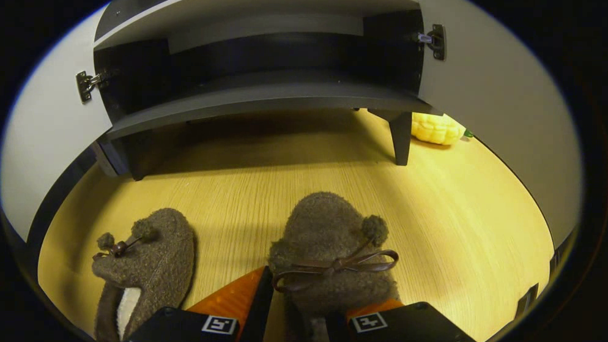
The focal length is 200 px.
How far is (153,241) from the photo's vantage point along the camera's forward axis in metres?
0.124

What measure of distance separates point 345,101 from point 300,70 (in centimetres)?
23.9

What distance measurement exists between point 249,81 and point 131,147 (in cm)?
25.9

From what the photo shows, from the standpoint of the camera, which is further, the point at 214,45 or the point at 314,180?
the point at 214,45

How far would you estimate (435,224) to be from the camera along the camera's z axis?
19.9 cm

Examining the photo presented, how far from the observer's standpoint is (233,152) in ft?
1.088

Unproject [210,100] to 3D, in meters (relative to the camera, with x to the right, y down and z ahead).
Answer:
(-0.117, -0.105, 0.213)

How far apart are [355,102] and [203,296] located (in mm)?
285

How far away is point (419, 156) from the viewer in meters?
0.319

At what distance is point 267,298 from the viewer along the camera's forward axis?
9.4cm

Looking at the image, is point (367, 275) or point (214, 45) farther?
point (214, 45)

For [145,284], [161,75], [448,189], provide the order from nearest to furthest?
[145,284], [448,189], [161,75]

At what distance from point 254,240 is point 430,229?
213 mm

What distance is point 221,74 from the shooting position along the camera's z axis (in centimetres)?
38.9

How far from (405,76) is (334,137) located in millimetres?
188

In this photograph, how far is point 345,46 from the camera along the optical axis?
37.2 cm

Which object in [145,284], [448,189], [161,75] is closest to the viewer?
[145,284]

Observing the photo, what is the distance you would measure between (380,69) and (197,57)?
1.355 ft

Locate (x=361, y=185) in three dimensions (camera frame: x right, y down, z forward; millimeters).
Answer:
(80, 22, 259)

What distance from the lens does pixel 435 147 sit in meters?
0.351

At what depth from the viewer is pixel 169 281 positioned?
0.107m

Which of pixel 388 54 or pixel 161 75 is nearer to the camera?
pixel 388 54

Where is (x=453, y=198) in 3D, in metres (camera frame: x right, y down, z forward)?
(0.233, 0.042, 0.233)
